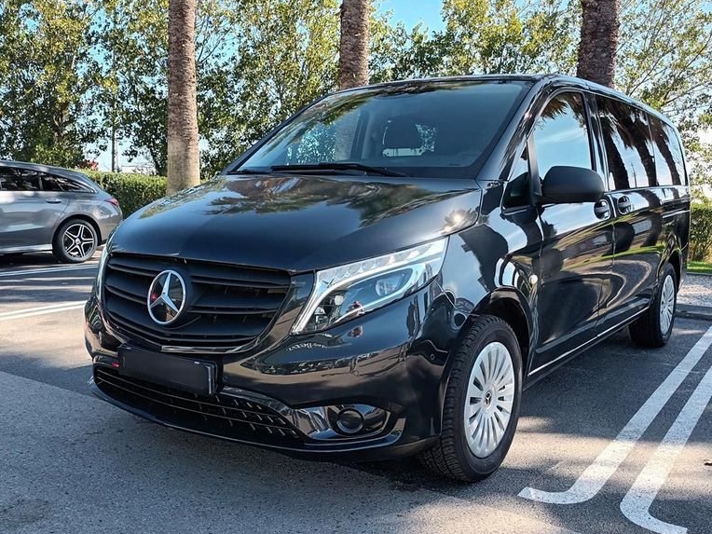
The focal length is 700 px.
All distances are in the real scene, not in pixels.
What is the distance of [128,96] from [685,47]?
66.8 ft

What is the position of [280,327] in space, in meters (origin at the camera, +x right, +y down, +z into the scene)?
(-0.28, 0.23, 2.65)

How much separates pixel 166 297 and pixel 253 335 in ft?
1.43

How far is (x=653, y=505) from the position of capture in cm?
299

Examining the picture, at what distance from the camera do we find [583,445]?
3.72 meters

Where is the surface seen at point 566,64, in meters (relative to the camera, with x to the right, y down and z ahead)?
(7.98, -7.67, 26.43)

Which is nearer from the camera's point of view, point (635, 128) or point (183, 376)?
point (183, 376)

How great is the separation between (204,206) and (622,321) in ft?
10.1

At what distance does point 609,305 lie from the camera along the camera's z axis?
4476 millimetres

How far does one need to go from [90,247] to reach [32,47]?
1819 centimetres

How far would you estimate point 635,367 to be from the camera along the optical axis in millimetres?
5382

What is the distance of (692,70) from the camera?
23528 millimetres

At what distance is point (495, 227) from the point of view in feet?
10.4

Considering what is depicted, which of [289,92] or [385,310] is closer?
[385,310]

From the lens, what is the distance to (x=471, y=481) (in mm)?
3104

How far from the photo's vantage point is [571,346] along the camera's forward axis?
4.03m

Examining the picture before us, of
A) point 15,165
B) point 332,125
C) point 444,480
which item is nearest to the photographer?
point 444,480

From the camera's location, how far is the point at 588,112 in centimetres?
443

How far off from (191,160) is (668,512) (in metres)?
11.1

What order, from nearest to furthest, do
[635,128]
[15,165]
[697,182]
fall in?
[635,128] → [15,165] → [697,182]

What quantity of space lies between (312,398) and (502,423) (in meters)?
1.09

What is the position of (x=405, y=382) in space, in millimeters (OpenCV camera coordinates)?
(191, 441, 2678)
